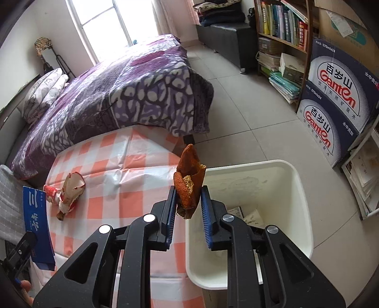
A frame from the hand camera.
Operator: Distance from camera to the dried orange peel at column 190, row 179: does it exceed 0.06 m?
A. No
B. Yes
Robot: B.
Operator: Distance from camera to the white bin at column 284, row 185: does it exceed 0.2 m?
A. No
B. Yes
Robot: B.
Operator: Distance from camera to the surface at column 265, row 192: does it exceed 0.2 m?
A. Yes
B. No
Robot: A.
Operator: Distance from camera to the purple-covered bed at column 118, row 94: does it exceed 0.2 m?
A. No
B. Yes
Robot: B.
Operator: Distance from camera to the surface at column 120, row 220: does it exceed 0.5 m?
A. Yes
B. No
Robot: B.
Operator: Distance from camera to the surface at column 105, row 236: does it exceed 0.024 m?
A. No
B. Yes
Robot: B.
